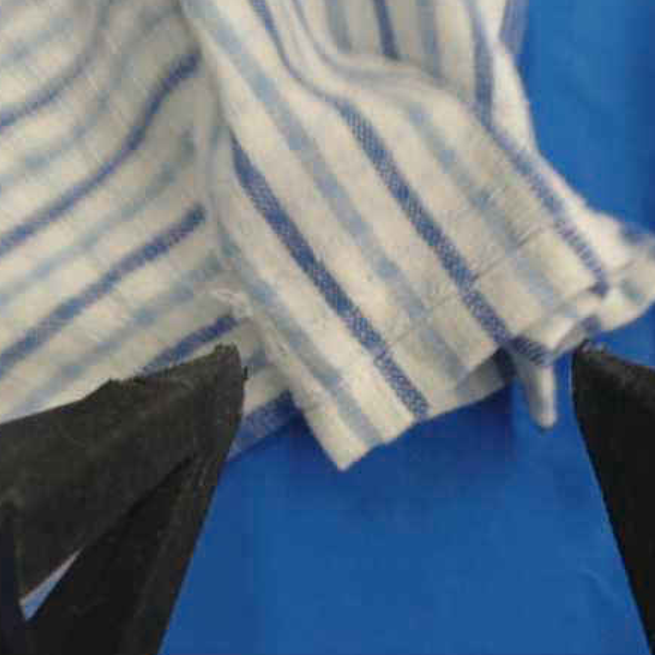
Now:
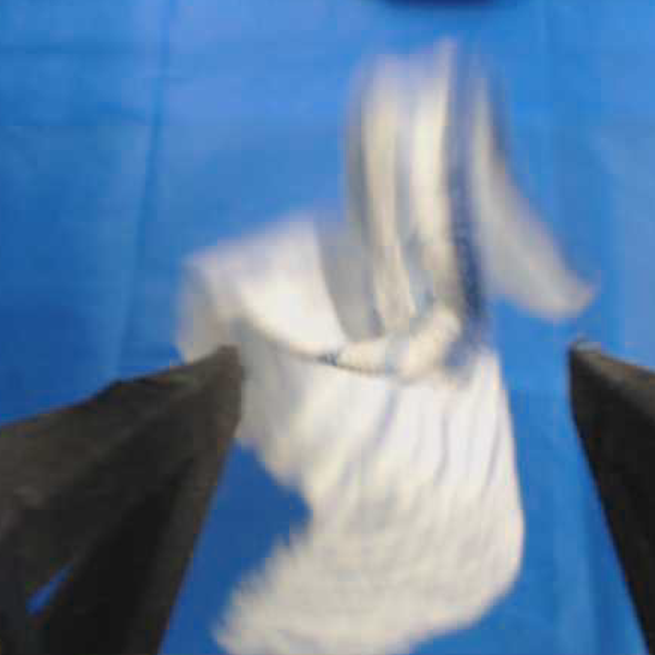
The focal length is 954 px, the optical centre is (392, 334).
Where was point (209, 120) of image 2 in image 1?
out of view
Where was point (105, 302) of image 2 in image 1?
out of view
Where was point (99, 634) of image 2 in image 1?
on the gripper
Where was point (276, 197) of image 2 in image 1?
out of view
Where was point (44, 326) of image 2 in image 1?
out of view
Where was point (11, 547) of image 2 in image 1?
on the gripper
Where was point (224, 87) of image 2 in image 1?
out of view
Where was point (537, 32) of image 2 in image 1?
out of view
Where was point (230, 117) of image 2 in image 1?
out of view
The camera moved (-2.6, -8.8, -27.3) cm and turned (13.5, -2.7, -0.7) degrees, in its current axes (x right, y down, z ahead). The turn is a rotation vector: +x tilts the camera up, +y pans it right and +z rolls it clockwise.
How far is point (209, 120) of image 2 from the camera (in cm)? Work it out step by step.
Same point in image 1: out of view, so can't triangulate
Depth: about 66.6 cm
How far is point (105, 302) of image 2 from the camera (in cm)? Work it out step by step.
Same point in image 1: out of view, so can't triangulate
Depth: about 61.6 cm
